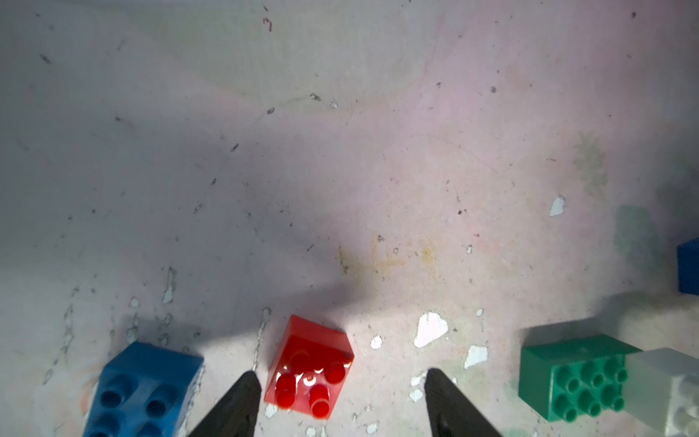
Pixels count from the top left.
Estimate the distance from the fingertips to the green lego brick at pixel x=573, y=375. Measure in centimeters. Return JSON.
Answer: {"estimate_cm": 13.3}
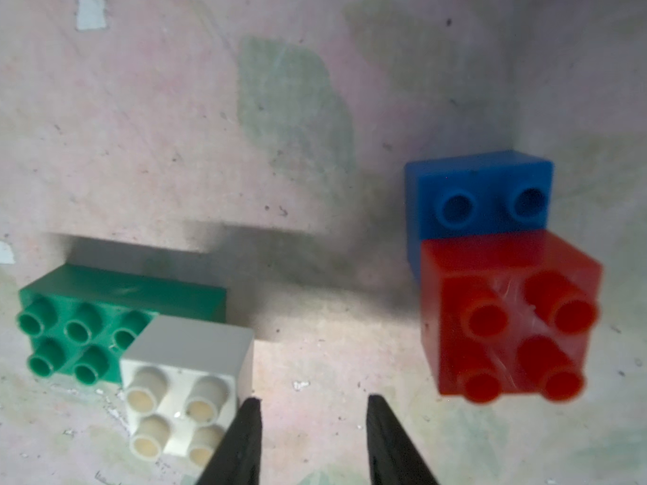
Estimate the distance from the fingertips to the red lego brick at pixel x=507, y=287. Measure in centimeters. Return JSON.
Answer: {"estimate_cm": 6.4}
